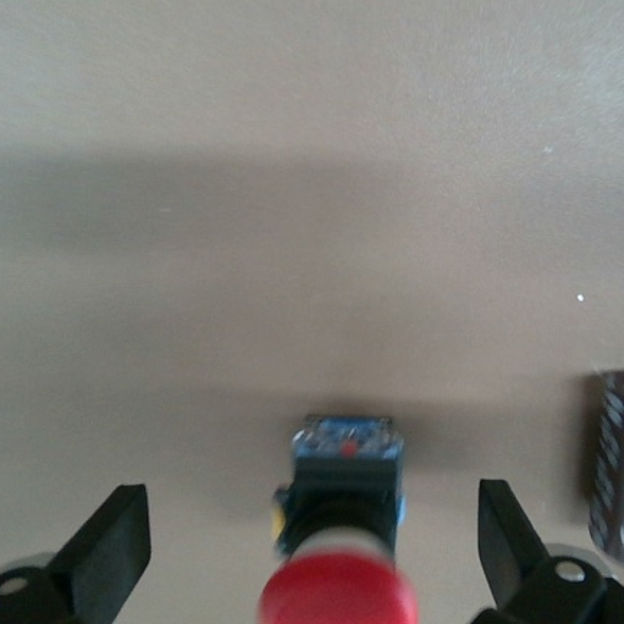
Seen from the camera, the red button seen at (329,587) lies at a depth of thirteen centimetres.
